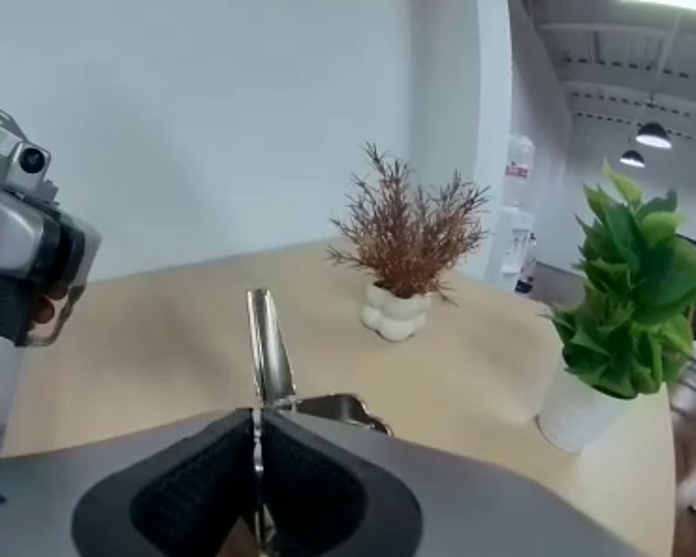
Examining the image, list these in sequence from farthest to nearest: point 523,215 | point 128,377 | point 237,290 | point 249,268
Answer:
point 523,215 > point 249,268 > point 237,290 > point 128,377

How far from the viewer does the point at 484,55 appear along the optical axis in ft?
3.420

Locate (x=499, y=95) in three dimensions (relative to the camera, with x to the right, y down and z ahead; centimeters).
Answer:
(78.4, -85.8, 123.7)

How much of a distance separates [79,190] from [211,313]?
1.400 feet

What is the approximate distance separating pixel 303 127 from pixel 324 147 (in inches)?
4.29

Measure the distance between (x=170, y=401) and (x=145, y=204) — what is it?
0.513 metres

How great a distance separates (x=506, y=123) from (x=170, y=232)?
167.1 centimetres

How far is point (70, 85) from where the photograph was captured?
1.088 ft

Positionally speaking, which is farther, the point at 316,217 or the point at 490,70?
the point at 490,70

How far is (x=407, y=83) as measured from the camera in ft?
3.654

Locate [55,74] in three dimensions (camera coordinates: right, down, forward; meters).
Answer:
(-0.568, -0.439, 0.298)

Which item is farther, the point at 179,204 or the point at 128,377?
the point at 179,204

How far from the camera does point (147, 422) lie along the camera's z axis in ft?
0.786

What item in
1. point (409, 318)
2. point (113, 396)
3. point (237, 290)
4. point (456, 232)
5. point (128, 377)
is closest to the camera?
point (113, 396)

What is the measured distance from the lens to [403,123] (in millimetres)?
1170

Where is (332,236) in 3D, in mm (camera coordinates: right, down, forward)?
(-57, -159, 1070)

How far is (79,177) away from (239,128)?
1.408 feet

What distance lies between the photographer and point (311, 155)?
0.873m

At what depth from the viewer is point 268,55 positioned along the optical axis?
2.122 ft

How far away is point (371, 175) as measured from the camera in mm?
1123

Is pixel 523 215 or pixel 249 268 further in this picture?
pixel 523 215

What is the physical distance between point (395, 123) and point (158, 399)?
1250mm

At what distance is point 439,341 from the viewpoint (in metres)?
0.489
